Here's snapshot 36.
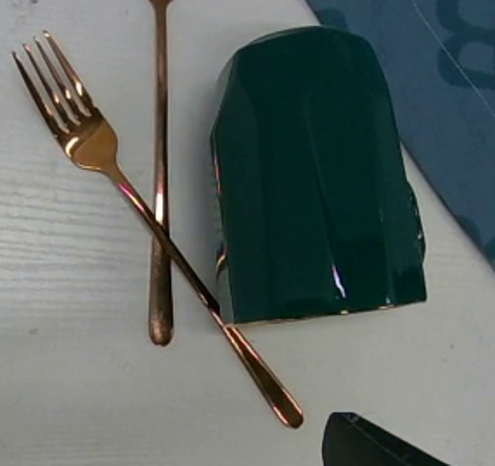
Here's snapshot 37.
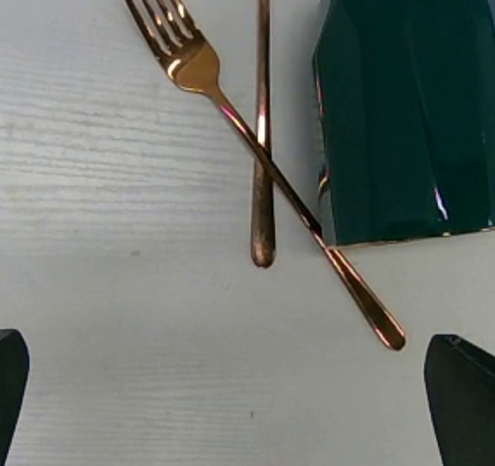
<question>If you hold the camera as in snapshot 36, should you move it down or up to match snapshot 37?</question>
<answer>Down</answer>
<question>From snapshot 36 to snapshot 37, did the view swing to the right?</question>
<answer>No</answer>
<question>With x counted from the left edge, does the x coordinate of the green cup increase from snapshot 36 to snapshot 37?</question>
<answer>Yes</answer>
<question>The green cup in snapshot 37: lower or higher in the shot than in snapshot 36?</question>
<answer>Higher</answer>
